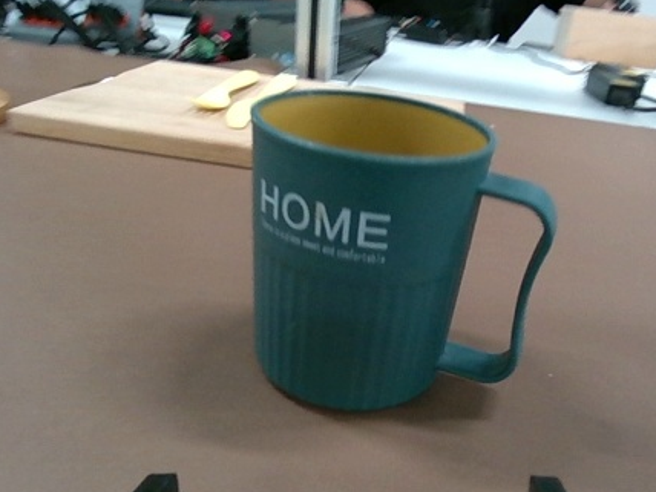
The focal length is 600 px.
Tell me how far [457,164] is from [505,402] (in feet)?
0.32

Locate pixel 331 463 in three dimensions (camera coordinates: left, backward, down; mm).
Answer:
(-1, -186, 69)

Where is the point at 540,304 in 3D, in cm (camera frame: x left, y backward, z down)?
(-10.4, -28.1, 2.9)

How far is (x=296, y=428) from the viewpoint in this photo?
199 millimetres

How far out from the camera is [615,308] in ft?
0.92

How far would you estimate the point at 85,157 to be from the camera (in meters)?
0.43

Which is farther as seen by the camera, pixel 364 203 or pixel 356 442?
pixel 356 442

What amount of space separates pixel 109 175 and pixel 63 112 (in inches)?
3.80

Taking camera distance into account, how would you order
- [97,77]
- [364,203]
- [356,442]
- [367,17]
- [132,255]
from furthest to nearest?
[367,17] → [97,77] → [132,255] → [356,442] → [364,203]

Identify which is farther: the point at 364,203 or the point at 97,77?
the point at 97,77

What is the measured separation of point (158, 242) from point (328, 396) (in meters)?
0.15

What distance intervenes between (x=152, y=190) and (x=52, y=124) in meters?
0.12

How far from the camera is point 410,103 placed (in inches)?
8.59

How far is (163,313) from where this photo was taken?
0.852ft

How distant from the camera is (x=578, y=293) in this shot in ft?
0.96

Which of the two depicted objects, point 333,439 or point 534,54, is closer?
point 333,439

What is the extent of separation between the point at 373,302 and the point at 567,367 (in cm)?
10.5

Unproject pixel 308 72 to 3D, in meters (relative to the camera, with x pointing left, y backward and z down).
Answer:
(0.019, -0.683, -0.192)

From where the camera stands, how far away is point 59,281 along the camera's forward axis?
279 mm

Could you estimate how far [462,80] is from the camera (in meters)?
0.86

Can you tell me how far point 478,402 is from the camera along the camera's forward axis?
215 millimetres

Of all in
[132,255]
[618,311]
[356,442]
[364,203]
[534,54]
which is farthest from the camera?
[534,54]

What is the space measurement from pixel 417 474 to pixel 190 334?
0.365ft
